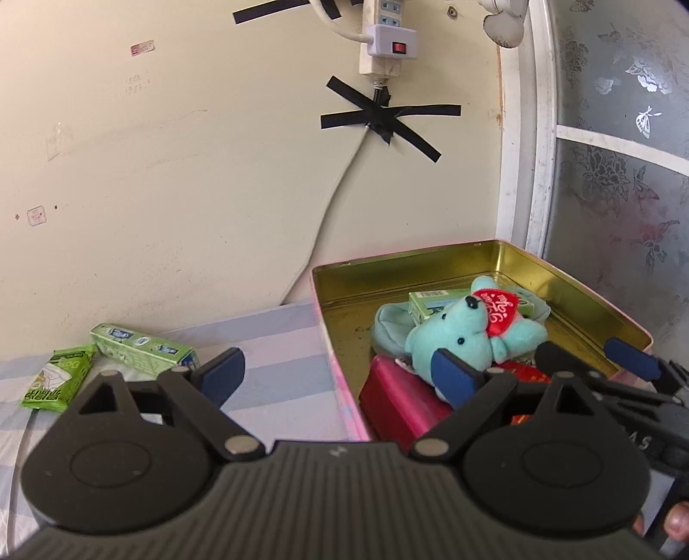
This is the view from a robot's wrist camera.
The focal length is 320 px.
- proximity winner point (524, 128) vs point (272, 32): point (272, 32)
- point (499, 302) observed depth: 24.6 centimeters
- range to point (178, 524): 3.6 centimeters
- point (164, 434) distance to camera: 5.9 centimeters
